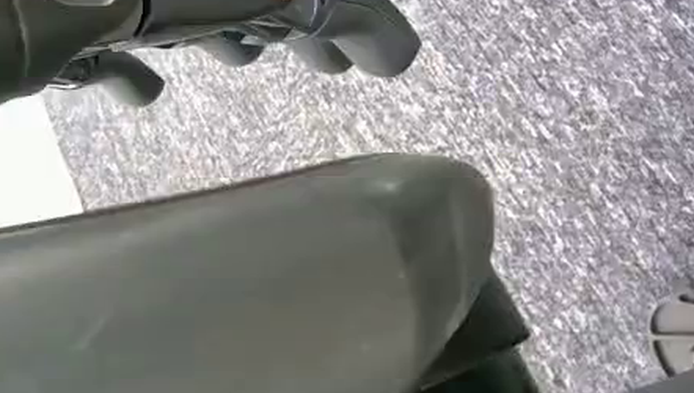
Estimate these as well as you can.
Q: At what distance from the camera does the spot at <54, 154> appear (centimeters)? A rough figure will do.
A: I'd say 115 cm.
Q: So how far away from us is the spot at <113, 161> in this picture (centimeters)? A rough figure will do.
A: 107 cm.
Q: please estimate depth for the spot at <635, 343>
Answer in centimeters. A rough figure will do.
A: That's 59 cm.
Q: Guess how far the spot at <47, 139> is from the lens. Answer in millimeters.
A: Depth: 1161 mm.
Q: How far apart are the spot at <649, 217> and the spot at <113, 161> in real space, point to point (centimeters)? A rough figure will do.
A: Close to 79 cm.
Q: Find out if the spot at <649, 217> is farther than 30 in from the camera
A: nope
